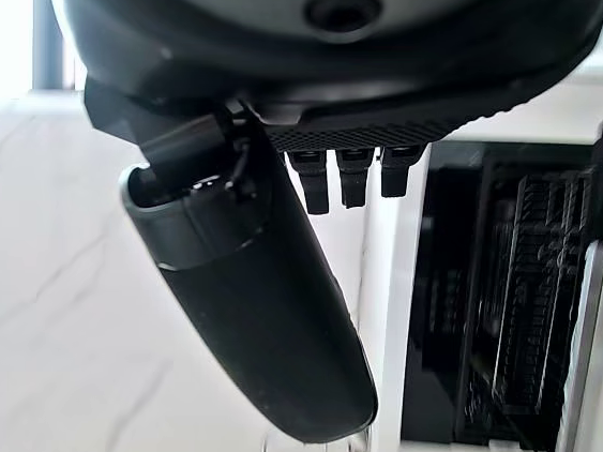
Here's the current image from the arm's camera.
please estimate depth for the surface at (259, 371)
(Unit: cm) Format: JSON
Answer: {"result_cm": 8.0}
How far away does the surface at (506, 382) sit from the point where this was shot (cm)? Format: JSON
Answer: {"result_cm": 58.4}
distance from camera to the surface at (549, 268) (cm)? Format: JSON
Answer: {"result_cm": 55.2}
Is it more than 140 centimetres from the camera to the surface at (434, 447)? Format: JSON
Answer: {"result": false}
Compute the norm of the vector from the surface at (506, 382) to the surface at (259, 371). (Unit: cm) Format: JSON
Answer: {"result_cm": 68.6}
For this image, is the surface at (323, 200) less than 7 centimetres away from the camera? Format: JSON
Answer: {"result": false}
